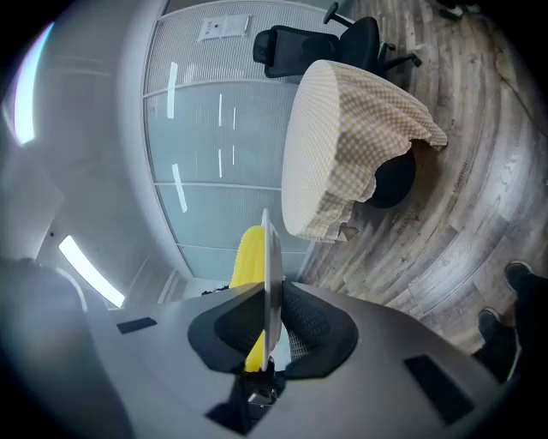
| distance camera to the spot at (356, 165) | 12.4 inches |
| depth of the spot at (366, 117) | 10.3 inches |
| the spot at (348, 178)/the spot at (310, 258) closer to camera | The spot at (348, 178) |
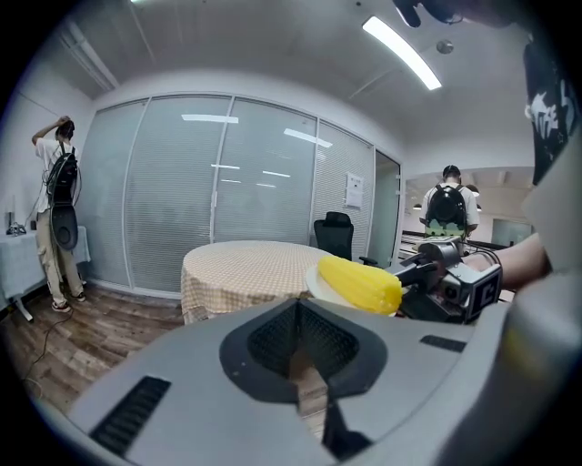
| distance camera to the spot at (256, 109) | 48.7 inches |
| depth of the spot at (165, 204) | 41.9 inches |
